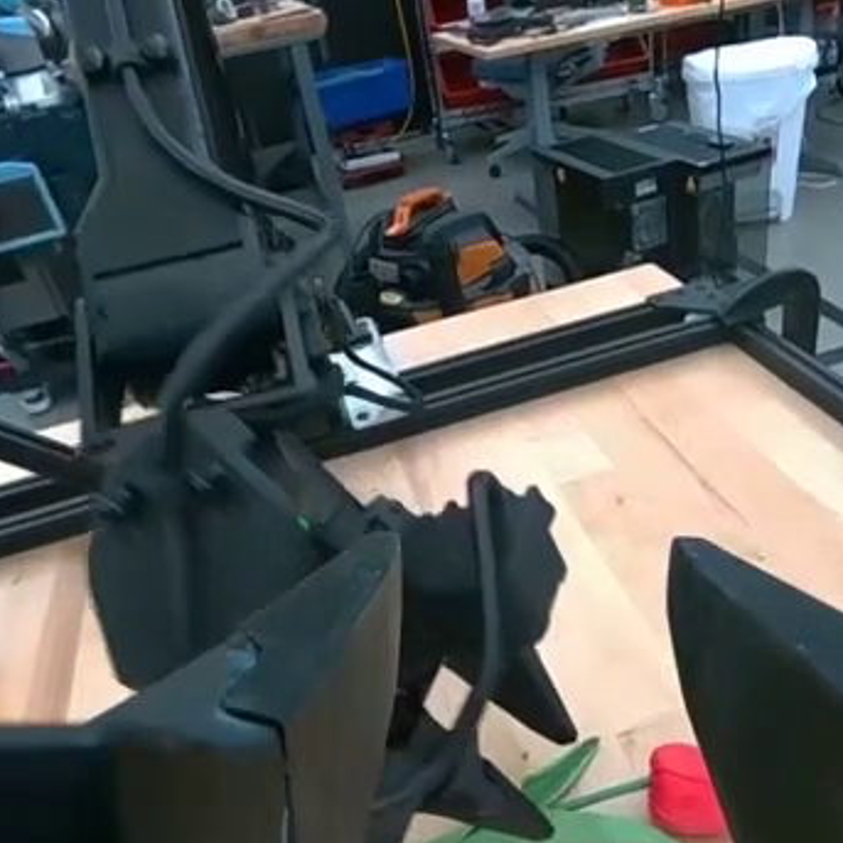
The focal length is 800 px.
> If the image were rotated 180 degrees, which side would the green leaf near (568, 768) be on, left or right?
left
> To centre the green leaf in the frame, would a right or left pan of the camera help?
right
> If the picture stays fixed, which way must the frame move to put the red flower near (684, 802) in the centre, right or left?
right
